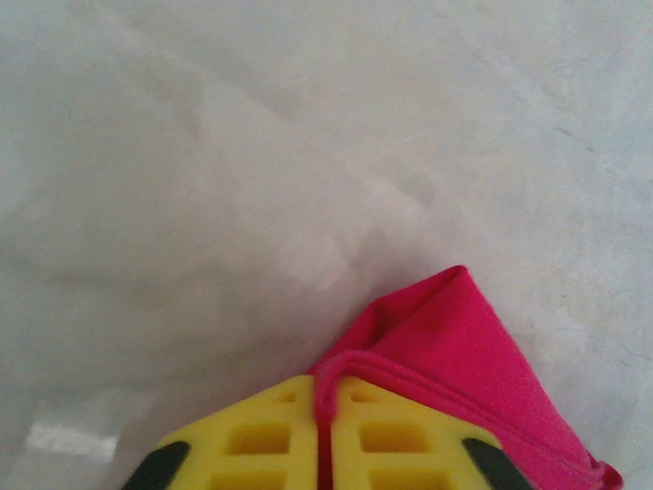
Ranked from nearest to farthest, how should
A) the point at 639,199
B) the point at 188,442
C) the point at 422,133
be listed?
the point at 188,442 → the point at 422,133 → the point at 639,199

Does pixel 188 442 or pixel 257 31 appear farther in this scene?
pixel 257 31

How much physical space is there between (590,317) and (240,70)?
16.8 centimetres

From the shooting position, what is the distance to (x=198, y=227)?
8.9 centimetres

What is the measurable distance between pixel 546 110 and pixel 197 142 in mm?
106

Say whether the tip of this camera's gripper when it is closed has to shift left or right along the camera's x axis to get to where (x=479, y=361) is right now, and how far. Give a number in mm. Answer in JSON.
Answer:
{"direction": "right", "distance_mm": 45}

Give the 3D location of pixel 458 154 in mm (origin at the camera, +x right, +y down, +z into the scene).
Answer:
(39, -26, 114)

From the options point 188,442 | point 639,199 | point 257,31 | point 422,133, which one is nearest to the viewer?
point 188,442

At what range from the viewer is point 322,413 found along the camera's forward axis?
0.070 m

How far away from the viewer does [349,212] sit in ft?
0.341

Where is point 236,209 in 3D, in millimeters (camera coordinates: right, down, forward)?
(-19, -8, 91)

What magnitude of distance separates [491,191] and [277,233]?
0.227ft

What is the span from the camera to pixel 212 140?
0.279ft

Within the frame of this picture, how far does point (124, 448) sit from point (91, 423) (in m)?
0.011

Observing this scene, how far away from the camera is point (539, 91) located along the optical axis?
12.0 centimetres

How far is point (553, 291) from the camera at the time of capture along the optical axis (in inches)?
5.90

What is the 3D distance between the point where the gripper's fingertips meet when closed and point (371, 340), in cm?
2.4

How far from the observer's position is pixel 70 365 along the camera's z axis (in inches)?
3.36

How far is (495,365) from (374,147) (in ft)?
0.248

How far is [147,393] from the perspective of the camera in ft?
0.309

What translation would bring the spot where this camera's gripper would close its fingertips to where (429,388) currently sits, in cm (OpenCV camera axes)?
(2.7, 0.2, 1.0)

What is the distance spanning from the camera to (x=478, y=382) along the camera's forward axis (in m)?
0.117

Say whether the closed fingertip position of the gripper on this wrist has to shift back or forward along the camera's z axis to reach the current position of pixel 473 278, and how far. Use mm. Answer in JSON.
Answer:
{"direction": "forward", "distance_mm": 37}

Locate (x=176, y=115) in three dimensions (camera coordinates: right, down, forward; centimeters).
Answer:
(-2.9, -2.6, 8.1)

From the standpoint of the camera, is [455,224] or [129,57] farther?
[455,224]

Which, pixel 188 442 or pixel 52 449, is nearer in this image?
pixel 188 442

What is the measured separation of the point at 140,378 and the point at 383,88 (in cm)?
9.0
